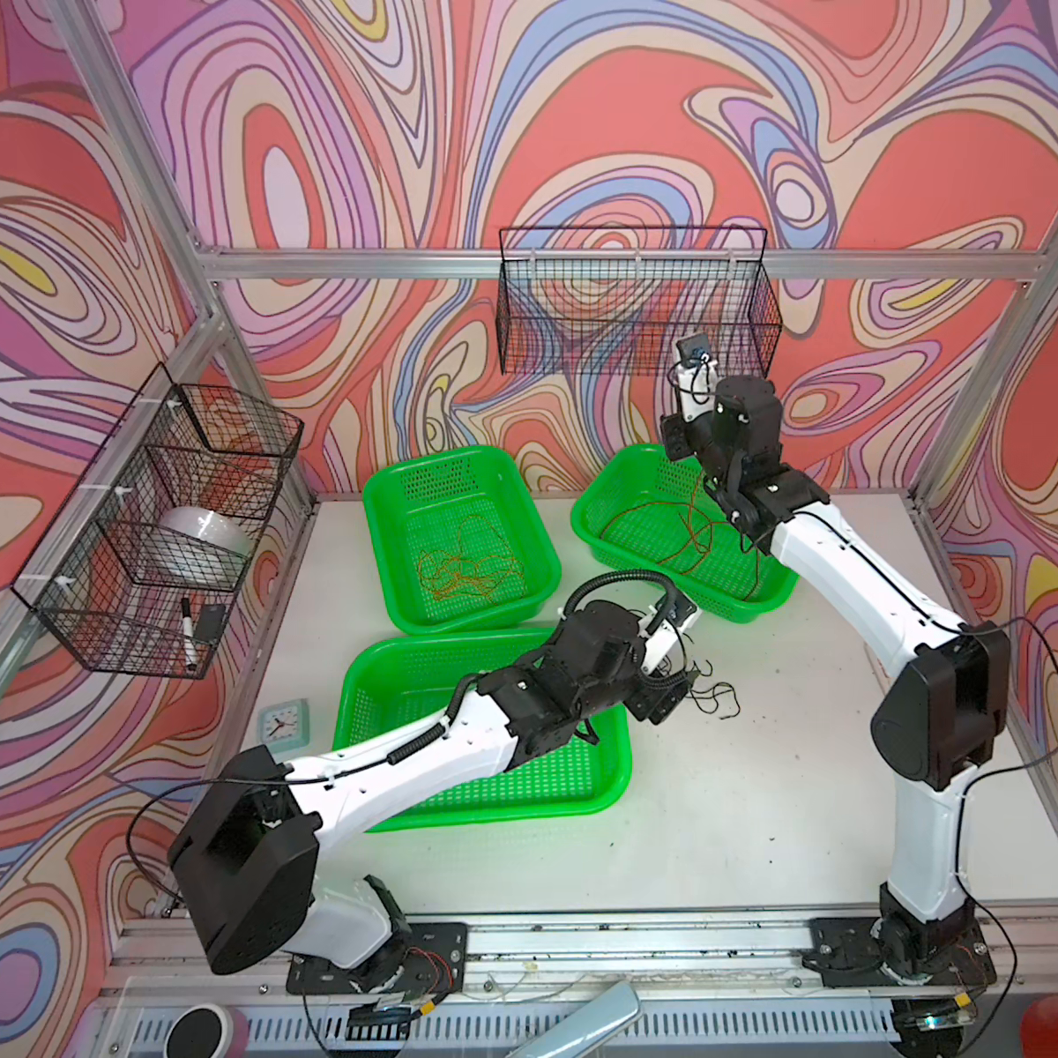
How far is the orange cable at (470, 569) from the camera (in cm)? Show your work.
Actual span: about 15.6 cm
Edge pixels: (434, 595), (505, 543)
Apparent span = sqrt((505 - 434)^2 + (595 - 543)^2) = 88 px
Focal length: about 650 px
Distance = focal length * actual span / apparent span = 650 * 15.6 / 88 = 115.2 cm
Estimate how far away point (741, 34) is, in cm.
76.4
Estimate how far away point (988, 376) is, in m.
1.080
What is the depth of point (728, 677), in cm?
99.0
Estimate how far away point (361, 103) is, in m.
0.800
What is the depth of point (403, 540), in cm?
116.7
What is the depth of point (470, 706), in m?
0.552
